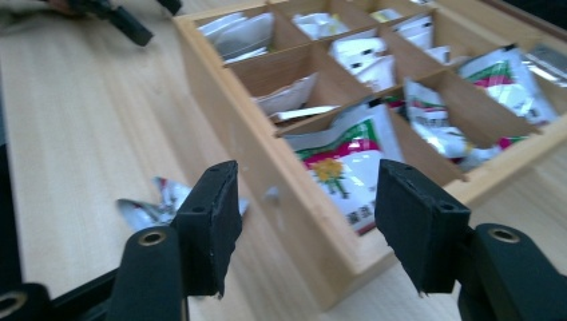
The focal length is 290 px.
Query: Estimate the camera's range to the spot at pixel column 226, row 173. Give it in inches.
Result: 3.5
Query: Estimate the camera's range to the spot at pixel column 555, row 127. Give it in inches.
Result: 6.9
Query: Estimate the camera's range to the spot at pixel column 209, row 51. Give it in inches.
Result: 8.0
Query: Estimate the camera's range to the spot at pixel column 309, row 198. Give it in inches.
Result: 5.3
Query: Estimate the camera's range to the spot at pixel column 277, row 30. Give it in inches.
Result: 9.8
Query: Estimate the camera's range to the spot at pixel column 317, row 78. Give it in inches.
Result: 8.8
